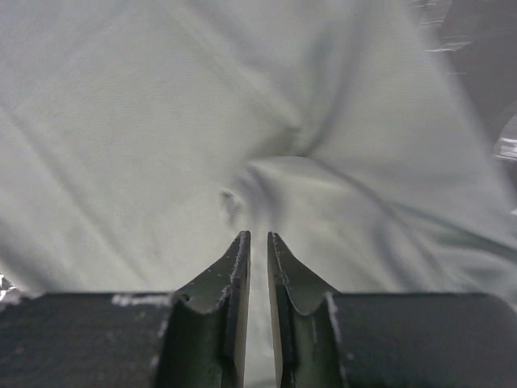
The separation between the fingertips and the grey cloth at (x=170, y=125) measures 10.1 centimetres.
